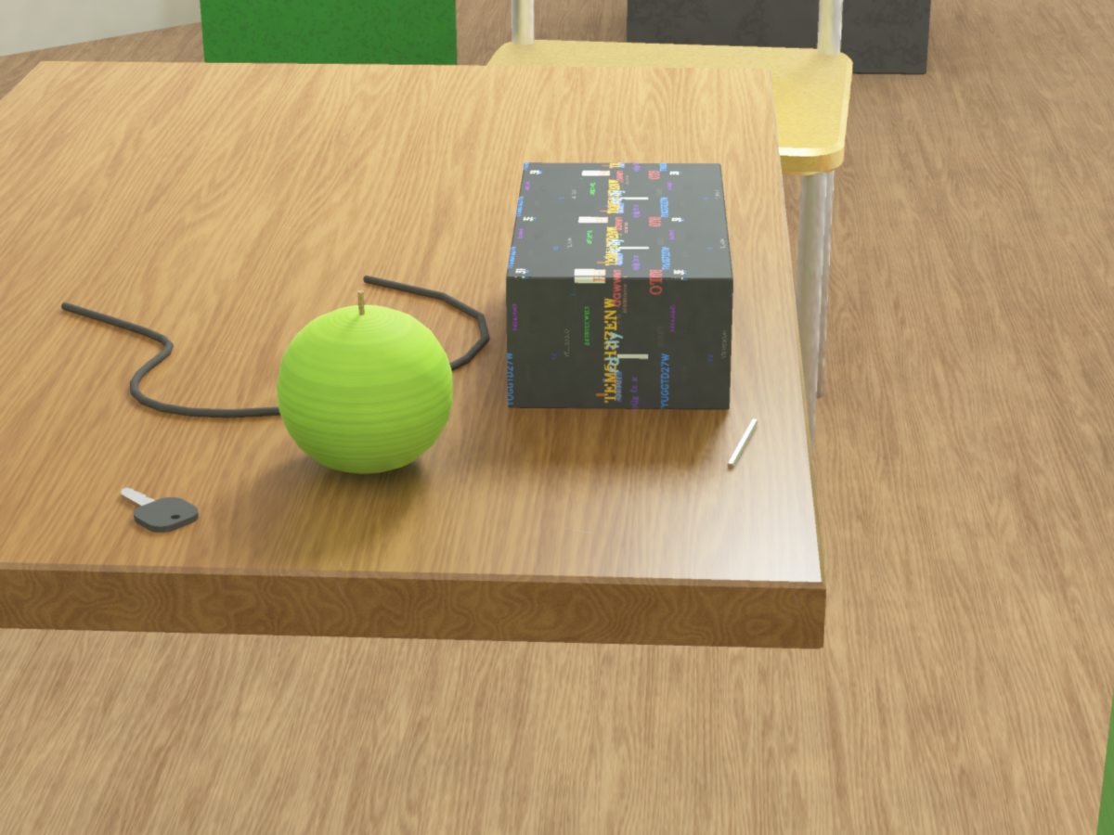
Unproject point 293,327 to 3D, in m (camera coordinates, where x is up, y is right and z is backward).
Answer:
(0.045, -0.130, -1.072)

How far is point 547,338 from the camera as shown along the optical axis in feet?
3.170

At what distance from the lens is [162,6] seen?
4.592m

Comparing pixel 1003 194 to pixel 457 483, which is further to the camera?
pixel 1003 194

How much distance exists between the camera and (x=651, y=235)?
1.003 metres

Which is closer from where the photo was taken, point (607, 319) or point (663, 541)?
point (663, 541)

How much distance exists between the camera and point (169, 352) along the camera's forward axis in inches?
40.83

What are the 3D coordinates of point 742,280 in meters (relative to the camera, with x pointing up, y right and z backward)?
(0.071, 0.096, -1.126)

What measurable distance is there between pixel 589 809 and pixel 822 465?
0.782 metres

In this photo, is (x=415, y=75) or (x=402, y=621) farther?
(x=415, y=75)

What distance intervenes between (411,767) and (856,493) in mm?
761

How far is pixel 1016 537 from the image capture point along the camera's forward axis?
2.480m

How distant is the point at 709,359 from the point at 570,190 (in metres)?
0.142

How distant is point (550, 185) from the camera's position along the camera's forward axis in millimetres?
1070

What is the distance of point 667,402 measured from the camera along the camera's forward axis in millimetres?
977

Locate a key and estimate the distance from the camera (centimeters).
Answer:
[161, 511], 88.4 centimeters

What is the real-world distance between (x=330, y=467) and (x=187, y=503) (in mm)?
61

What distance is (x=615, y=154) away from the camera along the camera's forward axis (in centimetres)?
132.3
